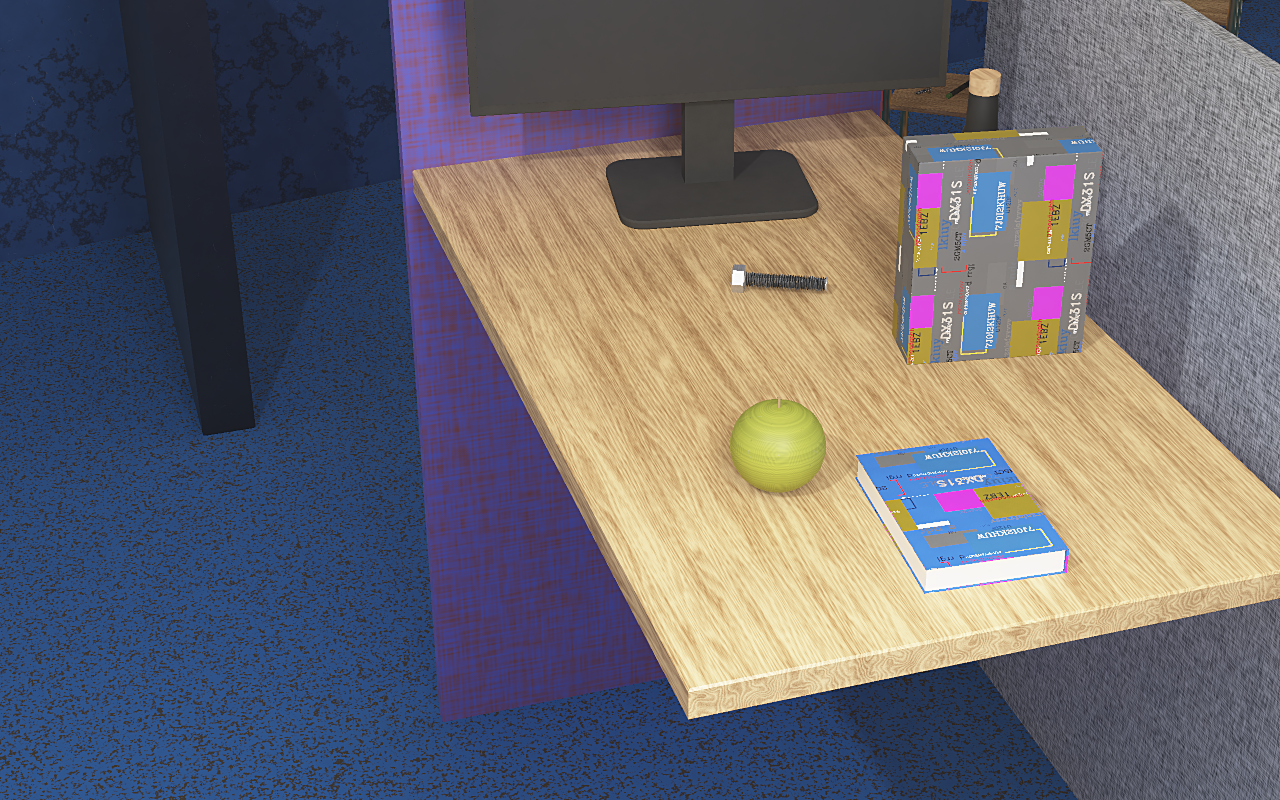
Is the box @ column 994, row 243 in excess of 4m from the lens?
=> No
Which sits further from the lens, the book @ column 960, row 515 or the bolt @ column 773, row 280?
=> bolt
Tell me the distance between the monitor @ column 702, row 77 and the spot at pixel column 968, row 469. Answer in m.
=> 0.66
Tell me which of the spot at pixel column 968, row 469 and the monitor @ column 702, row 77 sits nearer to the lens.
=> spot at pixel column 968, row 469
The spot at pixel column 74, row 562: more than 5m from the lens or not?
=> No
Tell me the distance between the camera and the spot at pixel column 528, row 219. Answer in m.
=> 2.33
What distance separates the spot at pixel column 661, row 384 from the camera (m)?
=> 2.02
